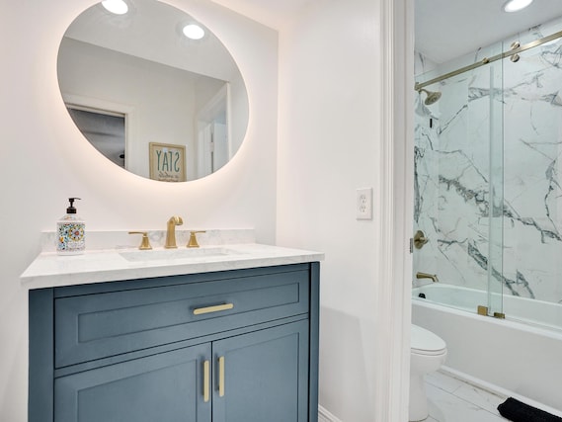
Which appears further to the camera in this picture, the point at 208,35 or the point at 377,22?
the point at 208,35

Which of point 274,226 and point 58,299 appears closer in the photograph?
point 58,299

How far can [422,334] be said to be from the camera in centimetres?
169

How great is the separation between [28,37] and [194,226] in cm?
98

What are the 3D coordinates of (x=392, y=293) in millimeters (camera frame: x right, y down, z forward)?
(423, 310, 1178)

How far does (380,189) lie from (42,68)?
55.2 inches

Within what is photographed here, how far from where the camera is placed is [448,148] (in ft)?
8.41

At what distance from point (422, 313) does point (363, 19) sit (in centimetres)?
187

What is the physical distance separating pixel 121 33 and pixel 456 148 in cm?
243

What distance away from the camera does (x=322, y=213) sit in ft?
4.97

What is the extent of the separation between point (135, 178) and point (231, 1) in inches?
40.7

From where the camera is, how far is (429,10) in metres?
1.94

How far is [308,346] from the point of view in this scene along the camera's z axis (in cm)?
120

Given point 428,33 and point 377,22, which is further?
point 428,33

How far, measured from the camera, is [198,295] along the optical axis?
0.96 m

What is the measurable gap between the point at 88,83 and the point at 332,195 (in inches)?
45.7

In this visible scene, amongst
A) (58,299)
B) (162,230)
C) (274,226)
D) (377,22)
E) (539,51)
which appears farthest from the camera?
(539,51)

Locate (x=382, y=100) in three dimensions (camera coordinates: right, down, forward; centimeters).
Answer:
(39, -43, 120)

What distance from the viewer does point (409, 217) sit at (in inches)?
47.0

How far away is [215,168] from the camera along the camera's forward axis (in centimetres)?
161

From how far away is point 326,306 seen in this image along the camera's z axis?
1.51m

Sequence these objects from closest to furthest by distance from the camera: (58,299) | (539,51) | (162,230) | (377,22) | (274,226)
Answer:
(58,299)
(377,22)
(162,230)
(274,226)
(539,51)

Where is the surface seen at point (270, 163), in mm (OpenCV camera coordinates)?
(-62, -273, 1803)
